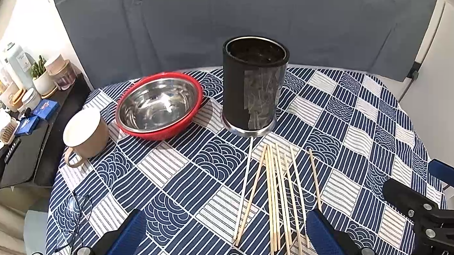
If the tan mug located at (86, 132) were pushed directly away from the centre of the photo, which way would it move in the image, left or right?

left

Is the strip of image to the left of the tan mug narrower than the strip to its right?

yes

